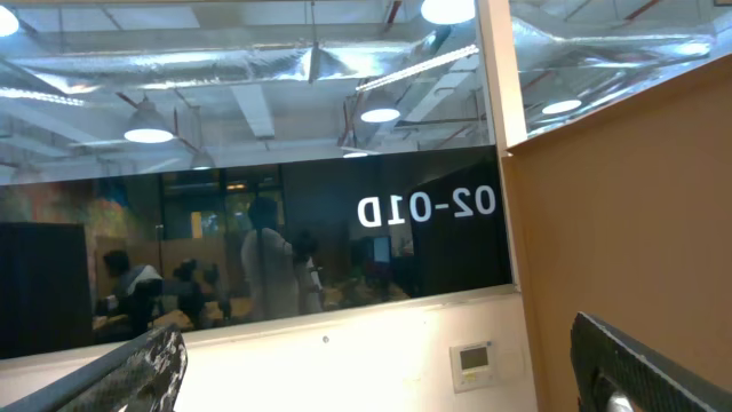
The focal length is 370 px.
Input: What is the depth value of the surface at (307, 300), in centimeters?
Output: 100.5 centimeters.
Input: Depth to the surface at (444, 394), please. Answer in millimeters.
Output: 1014 millimeters.
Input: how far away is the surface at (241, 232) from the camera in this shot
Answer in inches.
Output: 39.1 inches.
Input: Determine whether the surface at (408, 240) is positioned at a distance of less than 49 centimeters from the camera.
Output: No.
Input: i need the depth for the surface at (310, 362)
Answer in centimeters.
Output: 96.8 centimeters.
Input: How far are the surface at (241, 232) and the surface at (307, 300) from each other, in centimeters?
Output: 25.3 centimeters.
